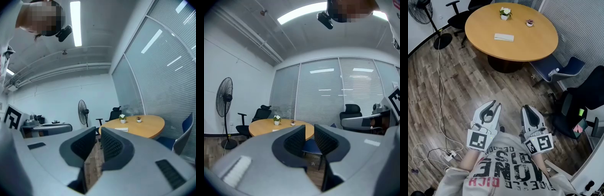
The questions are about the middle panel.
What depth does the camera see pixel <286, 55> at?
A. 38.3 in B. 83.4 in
B. 83.4 in
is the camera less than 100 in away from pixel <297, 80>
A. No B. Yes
B. Yes
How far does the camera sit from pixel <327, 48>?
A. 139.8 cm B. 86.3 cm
A. 139.8 cm
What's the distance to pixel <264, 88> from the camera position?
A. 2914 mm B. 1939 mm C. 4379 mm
B. 1939 mm
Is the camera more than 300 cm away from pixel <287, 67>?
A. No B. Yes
A. No
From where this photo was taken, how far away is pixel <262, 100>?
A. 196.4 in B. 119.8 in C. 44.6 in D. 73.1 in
D. 73.1 in
